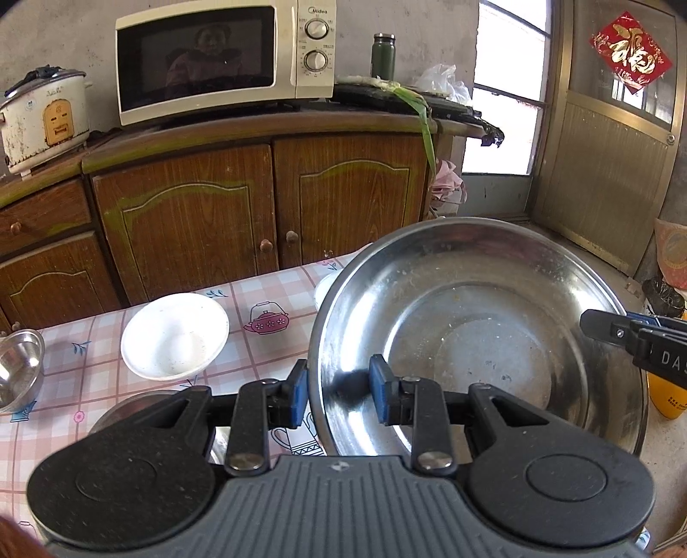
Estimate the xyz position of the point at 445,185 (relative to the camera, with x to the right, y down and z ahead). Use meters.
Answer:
(0.324, -0.339, 0.933)

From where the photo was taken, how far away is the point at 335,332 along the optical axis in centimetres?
16.4

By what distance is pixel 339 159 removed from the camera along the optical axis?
2.081 feet

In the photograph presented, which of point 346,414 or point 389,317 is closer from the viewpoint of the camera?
point 346,414

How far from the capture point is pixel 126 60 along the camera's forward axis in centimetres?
39.4

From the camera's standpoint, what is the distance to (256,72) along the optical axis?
1.719 ft

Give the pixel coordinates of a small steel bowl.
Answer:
[19, 369]

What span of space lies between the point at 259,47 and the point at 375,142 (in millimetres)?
329

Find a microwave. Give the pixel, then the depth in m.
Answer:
(223, 60), 0.484 m

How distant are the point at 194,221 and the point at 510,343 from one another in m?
0.601

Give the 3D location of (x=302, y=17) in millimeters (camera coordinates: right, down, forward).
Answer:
(-80, -562, 472)

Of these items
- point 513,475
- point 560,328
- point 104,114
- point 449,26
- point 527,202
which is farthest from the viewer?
point 527,202

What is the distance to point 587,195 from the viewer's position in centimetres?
153.3

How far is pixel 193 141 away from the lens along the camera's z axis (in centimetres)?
49.3

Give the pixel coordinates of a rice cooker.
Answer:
(43, 116)

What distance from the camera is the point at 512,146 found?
166.8 cm

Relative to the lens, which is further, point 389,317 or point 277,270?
point 277,270

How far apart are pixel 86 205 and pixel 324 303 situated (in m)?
0.618

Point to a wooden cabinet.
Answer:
(258,223)

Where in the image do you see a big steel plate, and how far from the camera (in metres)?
(481, 344), 0.182 metres

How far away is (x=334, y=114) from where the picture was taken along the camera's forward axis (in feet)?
1.896

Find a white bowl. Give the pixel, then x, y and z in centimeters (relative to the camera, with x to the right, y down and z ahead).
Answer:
(174, 337), at (-24.1, 6.4, 41.5)

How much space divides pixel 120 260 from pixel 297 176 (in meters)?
0.422
